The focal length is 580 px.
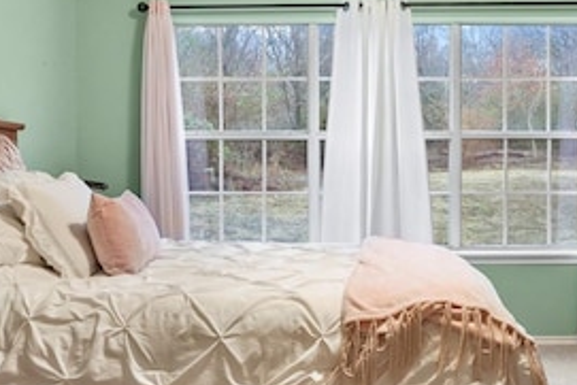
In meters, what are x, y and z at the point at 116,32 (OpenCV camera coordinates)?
(-1.08, -1.01, 3.73)

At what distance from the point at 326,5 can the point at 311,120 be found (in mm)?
717

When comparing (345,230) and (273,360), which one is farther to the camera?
(345,230)

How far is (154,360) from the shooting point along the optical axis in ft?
5.08

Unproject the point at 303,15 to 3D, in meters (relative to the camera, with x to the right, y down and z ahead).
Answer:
(0.11, -1.10, 3.59)

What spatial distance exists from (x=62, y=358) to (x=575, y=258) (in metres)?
3.09

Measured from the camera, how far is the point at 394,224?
3471 mm

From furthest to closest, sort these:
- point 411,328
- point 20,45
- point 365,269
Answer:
point 20,45, point 365,269, point 411,328

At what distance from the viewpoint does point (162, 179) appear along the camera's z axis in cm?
359

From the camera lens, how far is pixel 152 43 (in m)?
3.58

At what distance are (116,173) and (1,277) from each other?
2087mm

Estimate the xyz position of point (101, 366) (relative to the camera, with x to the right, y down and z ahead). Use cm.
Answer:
(-48, 46, 155)

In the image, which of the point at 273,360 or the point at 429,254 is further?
the point at 429,254

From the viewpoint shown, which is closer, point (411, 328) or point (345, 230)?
point (411, 328)

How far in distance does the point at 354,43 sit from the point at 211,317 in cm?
238

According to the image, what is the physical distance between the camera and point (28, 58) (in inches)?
127

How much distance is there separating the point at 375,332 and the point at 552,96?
282cm

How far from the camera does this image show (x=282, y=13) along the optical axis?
3584 millimetres

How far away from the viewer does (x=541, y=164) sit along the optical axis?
12.0ft

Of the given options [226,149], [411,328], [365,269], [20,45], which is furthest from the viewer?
[226,149]

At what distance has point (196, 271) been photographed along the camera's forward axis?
2.04 m

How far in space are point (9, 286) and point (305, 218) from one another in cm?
227

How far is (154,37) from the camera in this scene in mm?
3580
